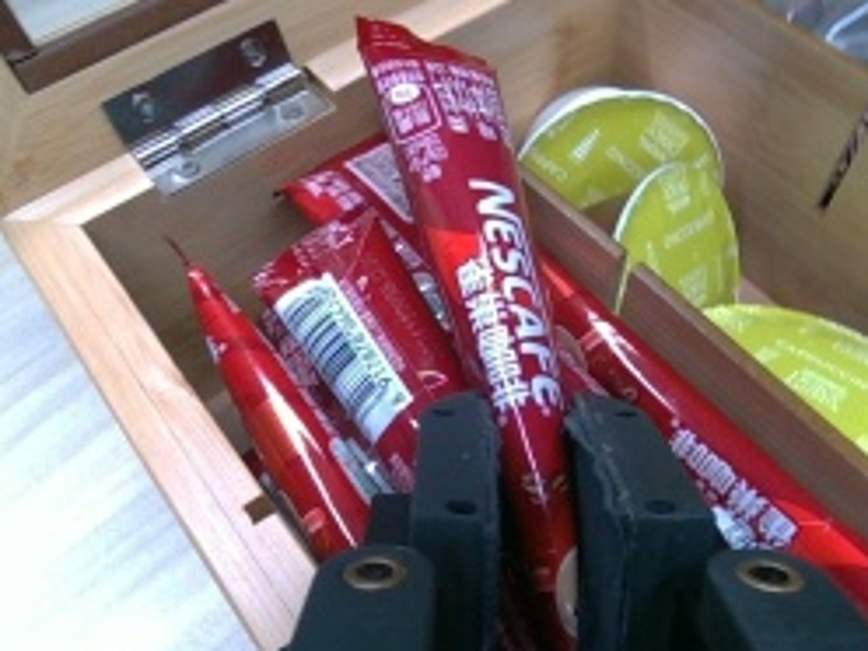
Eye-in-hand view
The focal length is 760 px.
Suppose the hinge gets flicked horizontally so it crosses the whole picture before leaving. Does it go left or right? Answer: Right
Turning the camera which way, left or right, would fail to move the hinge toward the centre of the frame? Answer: Right
